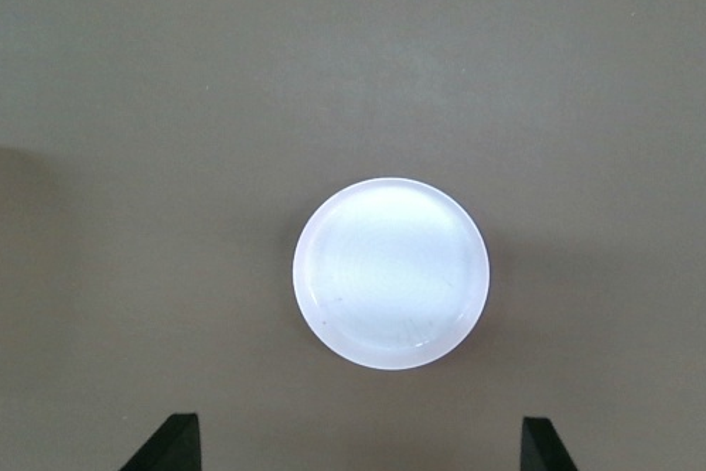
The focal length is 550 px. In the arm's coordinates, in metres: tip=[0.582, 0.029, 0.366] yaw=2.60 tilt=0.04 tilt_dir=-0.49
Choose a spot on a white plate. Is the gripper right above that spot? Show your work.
White plate: pixel (391, 268)
Spot straight below the gripper: (404, 248)
Gap right in the image ≈ -0.013 m
Gap up in the image ≈ -0.019 m
Image right, in the arm's axes = (cos(yaw), sin(yaw)) = (cos(2.60), sin(2.60)) = (-0.857, 0.516)
Image up, in the arm's axes = (-sin(yaw), cos(yaw)) = (-0.516, -0.857)
Move = gap right × image right + gap up × image up = -0.013 × (-0.857, 0.516) + (-0.019) × (-0.516, -0.857) = (0.021, 0.010) m
Target = tip + move = (0.582, 0.029) + (0.021, 0.010) = (0.603, 0.039) m
Distance to move = √(0.021² + 0.010²) = 0.023 m
Lined up (within 0.02 m)? 0.023 ≥ 0.02, so no
